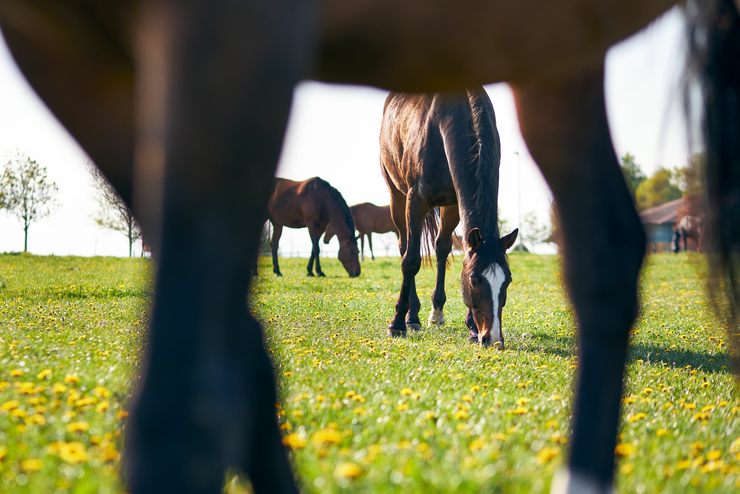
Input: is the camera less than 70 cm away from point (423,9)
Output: No.
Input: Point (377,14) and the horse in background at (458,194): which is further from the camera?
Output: The horse in background at (458,194).
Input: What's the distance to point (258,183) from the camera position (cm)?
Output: ~133.3 cm.
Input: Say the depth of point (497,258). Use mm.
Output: ~3225 mm.
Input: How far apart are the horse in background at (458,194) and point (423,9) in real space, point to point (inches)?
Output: ~84.4 in.
